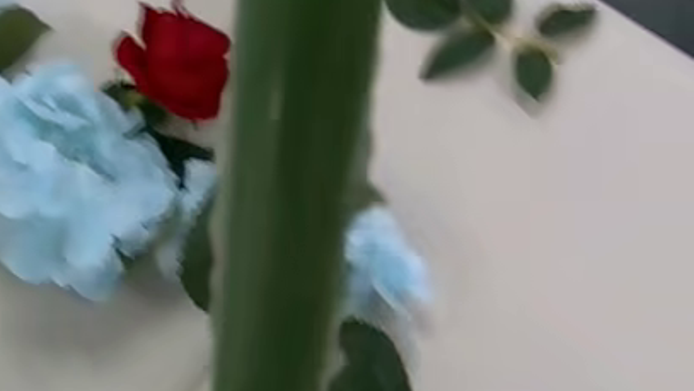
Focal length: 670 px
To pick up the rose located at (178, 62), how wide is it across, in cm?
Somewhere near 6.9 centimetres.
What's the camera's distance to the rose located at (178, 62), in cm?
Depth: 45.5 centimetres.
